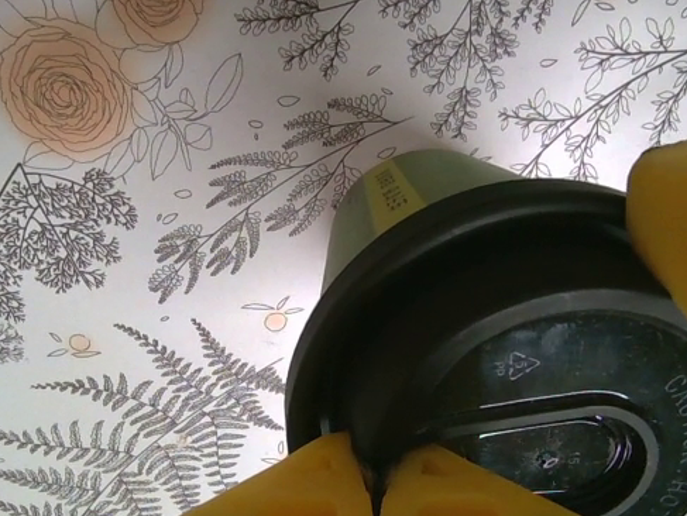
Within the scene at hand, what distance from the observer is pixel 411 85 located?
0.595 feet

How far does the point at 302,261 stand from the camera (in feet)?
0.664

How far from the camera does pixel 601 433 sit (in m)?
0.096

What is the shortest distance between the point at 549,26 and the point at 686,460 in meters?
0.138

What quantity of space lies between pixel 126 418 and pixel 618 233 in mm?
202

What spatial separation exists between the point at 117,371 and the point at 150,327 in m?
0.024

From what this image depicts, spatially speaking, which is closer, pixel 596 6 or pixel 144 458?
pixel 596 6

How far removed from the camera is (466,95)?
0.183 m

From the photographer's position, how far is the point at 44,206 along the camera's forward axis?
18.9 centimetres

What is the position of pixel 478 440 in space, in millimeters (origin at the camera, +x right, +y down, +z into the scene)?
(23, 31, 92)

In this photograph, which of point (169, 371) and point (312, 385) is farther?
point (169, 371)

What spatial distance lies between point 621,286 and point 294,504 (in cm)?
5.4

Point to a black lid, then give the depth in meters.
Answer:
(545, 392), 0.088 meters

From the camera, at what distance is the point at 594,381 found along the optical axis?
3.48 inches

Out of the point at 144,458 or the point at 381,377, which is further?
the point at 144,458

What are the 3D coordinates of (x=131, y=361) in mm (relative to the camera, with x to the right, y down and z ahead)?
(-81, 40, 214)

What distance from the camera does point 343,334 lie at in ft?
0.290

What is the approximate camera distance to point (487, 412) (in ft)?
0.283
